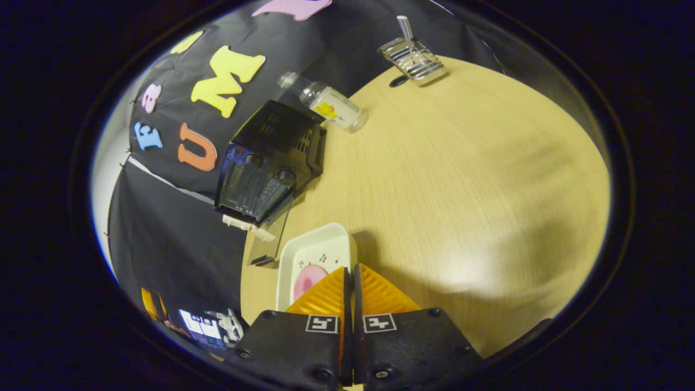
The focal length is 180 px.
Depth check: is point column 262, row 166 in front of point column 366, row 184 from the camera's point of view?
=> No
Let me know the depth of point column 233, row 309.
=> ~800mm
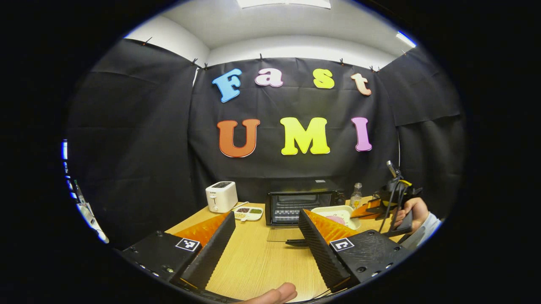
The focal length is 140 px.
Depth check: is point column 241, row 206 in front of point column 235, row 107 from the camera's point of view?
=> Yes
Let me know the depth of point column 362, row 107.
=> ~859mm
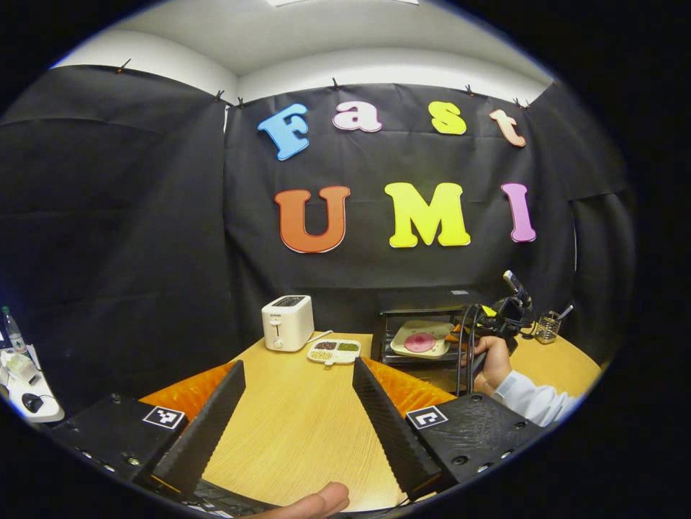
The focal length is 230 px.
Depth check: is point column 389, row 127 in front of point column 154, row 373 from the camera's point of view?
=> No
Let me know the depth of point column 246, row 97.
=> ~948mm
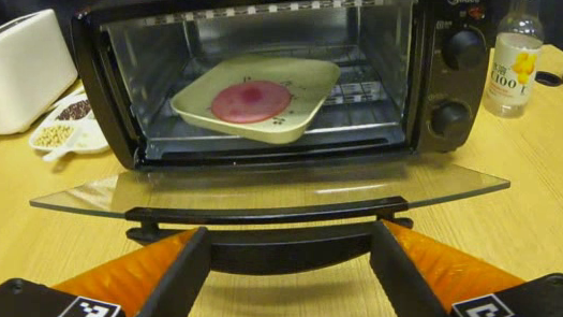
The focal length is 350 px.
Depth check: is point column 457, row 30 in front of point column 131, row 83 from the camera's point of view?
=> Yes
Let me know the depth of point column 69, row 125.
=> ~405mm
